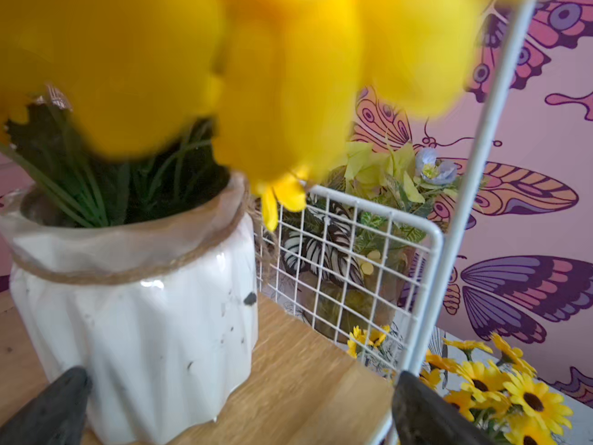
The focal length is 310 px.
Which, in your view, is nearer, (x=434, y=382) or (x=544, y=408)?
(x=544, y=408)

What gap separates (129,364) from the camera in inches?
3.26

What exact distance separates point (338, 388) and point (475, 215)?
44.1cm

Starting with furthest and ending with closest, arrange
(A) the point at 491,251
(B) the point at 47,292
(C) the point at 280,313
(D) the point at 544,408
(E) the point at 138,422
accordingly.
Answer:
(A) the point at 491,251 → (D) the point at 544,408 → (C) the point at 280,313 → (E) the point at 138,422 → (B) the point at 47,292

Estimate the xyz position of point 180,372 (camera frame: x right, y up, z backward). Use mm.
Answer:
(-37, -44, -92)

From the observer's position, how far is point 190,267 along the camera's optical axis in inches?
3.27

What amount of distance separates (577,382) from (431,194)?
314mm

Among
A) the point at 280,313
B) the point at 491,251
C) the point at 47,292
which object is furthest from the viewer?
the point at 491,251

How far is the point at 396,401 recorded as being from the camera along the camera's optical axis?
10.7 cm

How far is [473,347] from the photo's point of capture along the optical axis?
0.322 m

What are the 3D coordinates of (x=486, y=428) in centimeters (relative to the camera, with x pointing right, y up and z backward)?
(13.9, -14.5, -26.4)

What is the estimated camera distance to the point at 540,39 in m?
0.397

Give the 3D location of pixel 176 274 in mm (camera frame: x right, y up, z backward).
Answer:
(-34, -13, -81)

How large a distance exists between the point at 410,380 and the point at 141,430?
0.088 metres

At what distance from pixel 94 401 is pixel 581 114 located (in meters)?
0.516

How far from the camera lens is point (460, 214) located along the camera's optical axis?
10.7cm

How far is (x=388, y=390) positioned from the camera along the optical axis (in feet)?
0.448

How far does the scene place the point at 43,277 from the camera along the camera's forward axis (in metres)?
0.072

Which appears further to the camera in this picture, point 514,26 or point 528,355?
point 528,355

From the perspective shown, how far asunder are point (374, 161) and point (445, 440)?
0.423 m

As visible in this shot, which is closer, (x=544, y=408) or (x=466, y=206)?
(x=466, y=206)

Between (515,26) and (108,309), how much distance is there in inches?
4.80

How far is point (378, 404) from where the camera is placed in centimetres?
13.1
